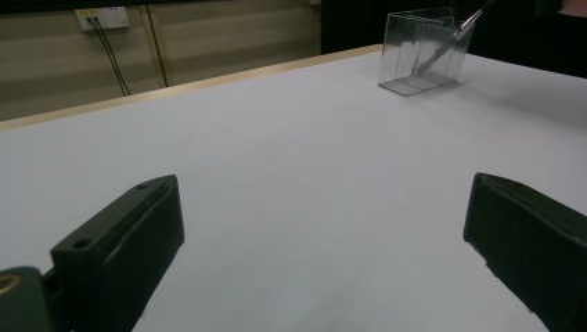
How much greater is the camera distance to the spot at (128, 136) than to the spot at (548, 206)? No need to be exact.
260 mm.
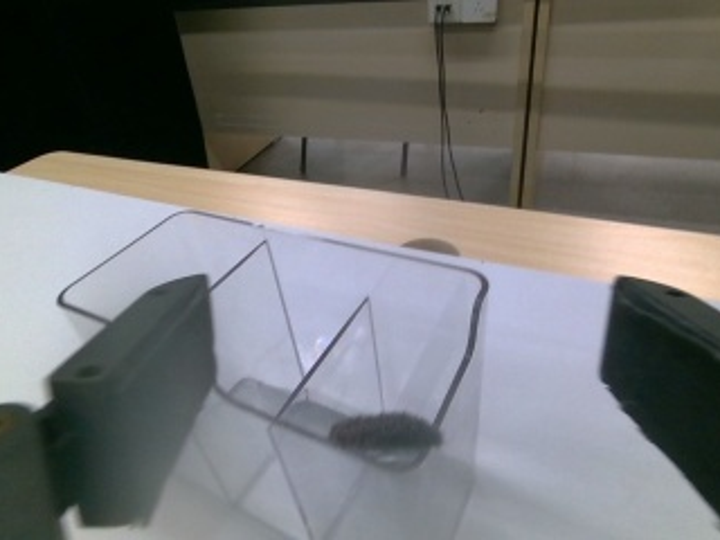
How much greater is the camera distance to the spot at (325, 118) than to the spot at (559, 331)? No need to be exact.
1292 mm.
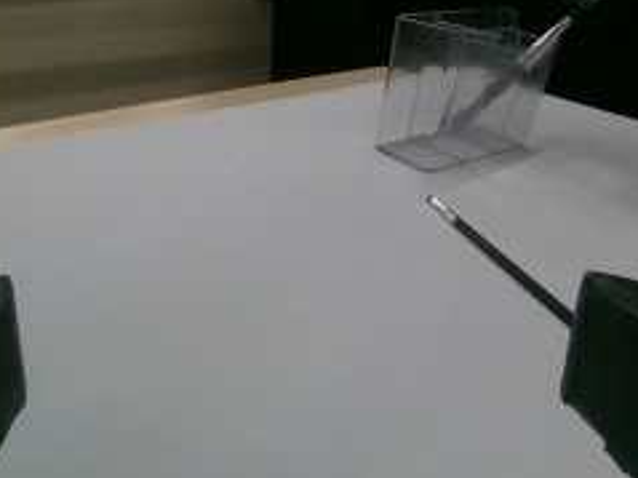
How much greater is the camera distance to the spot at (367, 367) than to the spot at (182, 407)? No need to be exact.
36 mm.
